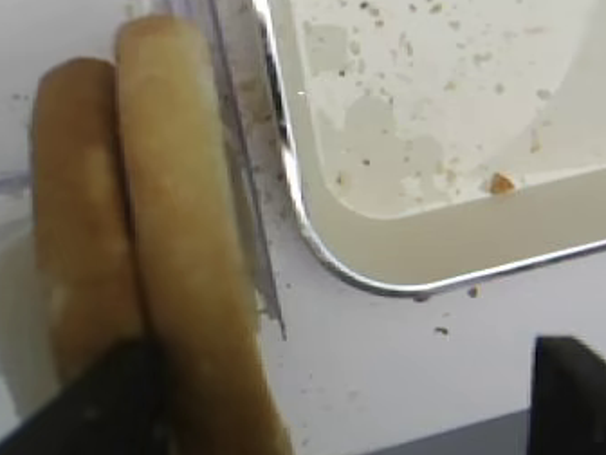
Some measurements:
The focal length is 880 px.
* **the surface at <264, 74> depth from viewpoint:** 8.1 inches
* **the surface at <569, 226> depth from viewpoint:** 8.5 inches
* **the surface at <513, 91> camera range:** 8.6 inches
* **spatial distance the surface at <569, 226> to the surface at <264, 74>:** 3.3 inches
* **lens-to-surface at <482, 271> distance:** 8.2 inches
